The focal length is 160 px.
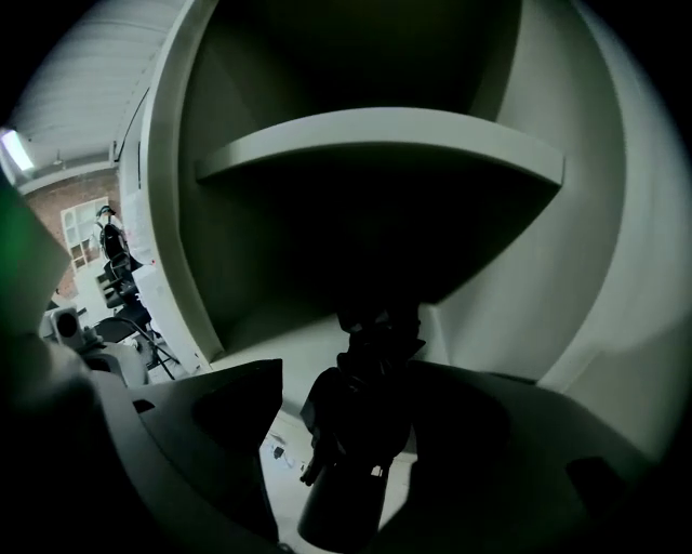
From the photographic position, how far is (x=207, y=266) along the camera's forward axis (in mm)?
142

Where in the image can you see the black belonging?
(362, 423)

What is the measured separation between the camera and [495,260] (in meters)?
0.104

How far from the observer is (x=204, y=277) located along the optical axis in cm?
14.0

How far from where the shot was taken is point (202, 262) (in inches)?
5.38
